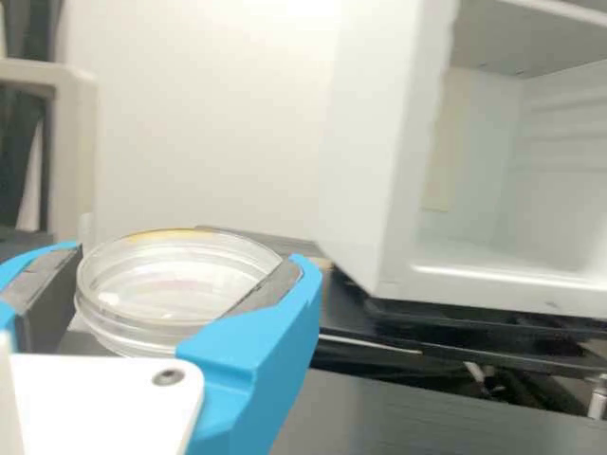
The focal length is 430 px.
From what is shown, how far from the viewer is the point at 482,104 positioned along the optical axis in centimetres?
63.6

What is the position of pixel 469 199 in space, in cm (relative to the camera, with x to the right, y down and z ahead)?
(25.6, -4.2, 65.9)

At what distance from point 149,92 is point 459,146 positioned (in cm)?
74.7

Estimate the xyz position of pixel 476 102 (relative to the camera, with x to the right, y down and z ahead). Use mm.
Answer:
(256, -183, 635)

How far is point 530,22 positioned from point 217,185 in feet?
2.522

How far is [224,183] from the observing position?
1.053m

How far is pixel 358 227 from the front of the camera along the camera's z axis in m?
0.479

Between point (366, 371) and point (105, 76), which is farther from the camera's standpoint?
point (105, 76)

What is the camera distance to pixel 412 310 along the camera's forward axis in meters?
0.415

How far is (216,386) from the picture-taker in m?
0.069

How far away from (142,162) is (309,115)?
1.397ft

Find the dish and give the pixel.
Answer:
(157, 289)

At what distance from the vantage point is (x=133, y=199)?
3.503 ft

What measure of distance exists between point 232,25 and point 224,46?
0.053 meters

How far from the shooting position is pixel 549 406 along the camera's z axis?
18.35 inches

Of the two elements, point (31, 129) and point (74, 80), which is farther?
point (31, 129)

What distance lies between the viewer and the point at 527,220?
0.595 metres

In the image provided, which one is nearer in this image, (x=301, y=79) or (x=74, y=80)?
(x=74, y=80)
